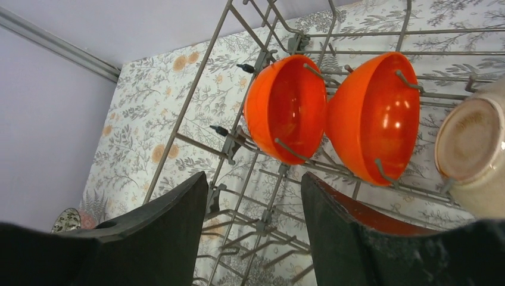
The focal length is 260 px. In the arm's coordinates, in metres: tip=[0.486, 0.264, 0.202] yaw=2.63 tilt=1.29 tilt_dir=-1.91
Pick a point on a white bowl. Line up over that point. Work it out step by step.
White bowl: at (470, 136)
Where the gripper would land: (338, 211)
Offset right in the picture: about 0.117 m
Offset up in the picture: about 0.028 m
Picture right, in the arm's axes = (cos(yaw), sin(yaw)) = (cos(2.63), sin(2.63)) = (-0.872, 0.490)
Picture up, in the arm's axes = (-sin(yaw), cos(yaw)) = (-0.490, -0.872)
Move = offset right * picture right + offset up * picture up = 0.117 * (-0.872, 0.490) + 0.028 * (-0.490, -0.872) = (-0.116, 0.033) m
New position = tip + move = (0.486, 0.264) + (-0.116, 0.033) = (0.370, 0.297) m
Distance to move = sqrt((-0.116)^2 + 0.033^2) = 0.121 m
Lined up already (within 0.02 m)? 0.121 >= 0.02, so no
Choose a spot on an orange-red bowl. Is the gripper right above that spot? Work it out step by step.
Orange-red bowl: at (284, 103)
Where the gripper would land: (338, 211)
Offset right in the picture: about -0.026 m
Offset up in the picture: about 0.109 m
Picture right, in the arm's axes = (cos(yaw), sin(yaw)) = (cos(2.63), sin(2.63)) = (-0.872, 0.490)
Picture up, in the arm's axes = (-sin(yaw), cos(yaw)) = (-0.490, -0.872)
Move = offset right * picture right + offset up * picture up = -0.026 * (-0.872, 0.490) + 0.109 * (-0.490, -0.872) = (-0.031, -0.108) m
New position = tip + move = (0.486, 0.264) + (-0.031, -0.108) = (0.455, 0.156) m
Distance to move = sqrt((-0.031)^2 + (-0.108)^2) = 0.112 m
Lined up (within 0.02 m)? 0.112 >= 0.02, so no
